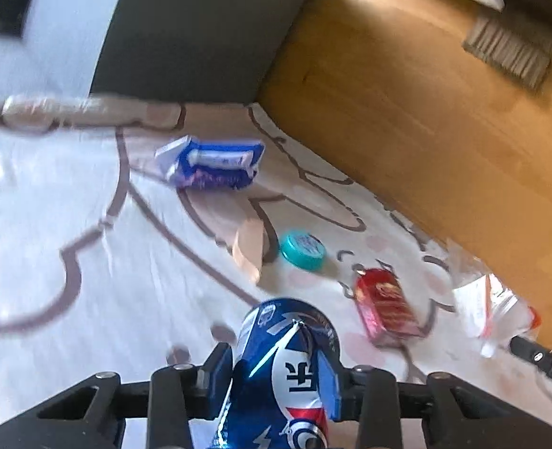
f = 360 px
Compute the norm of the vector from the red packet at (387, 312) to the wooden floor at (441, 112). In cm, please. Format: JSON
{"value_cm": 35.9}
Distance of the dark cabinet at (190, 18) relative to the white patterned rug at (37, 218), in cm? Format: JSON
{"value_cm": 37.3}
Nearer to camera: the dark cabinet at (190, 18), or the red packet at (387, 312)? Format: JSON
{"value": "red packet"}
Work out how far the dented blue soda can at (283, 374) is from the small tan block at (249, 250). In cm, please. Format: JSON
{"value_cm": 20.8}
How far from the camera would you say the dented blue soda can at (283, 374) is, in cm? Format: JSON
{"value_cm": 12.3}
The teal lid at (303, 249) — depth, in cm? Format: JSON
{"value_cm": 36.5}
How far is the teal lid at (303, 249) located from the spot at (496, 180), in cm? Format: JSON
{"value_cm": 34.2}
